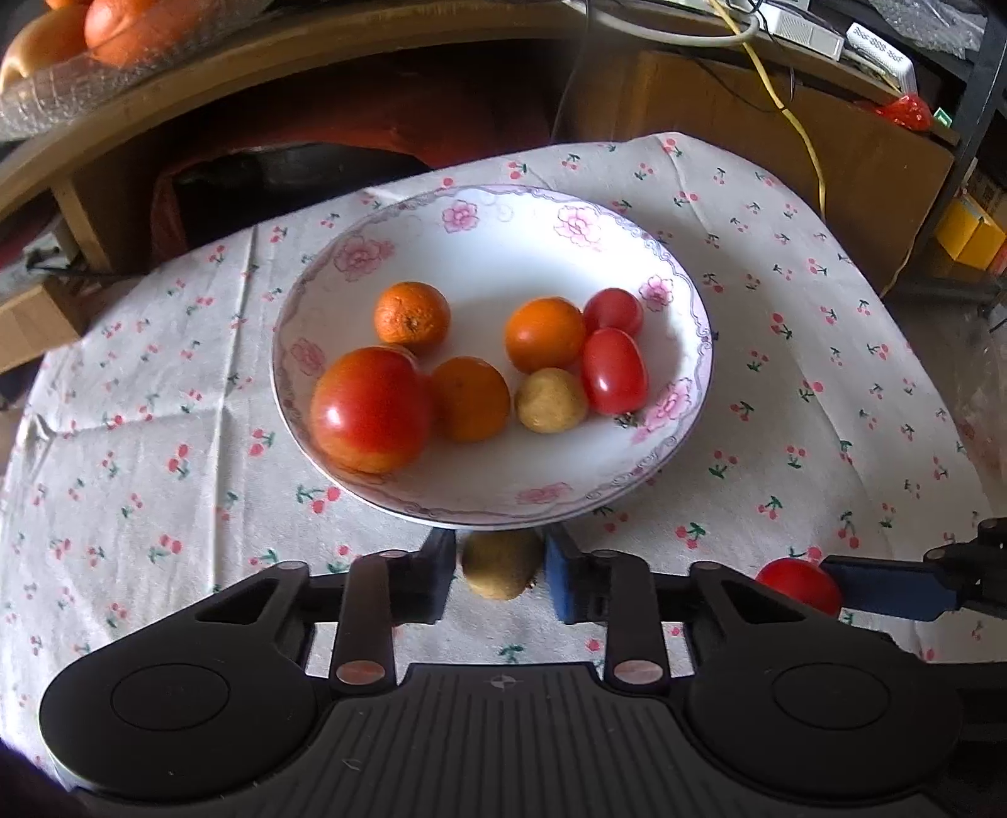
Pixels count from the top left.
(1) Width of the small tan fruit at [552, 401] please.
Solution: 2.7 cm
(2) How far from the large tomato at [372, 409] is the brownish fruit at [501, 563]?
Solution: 6.3 cm
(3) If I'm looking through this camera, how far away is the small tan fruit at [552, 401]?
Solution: 17.0 cm
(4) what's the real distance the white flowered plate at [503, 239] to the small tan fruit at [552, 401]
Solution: 11.3 cm
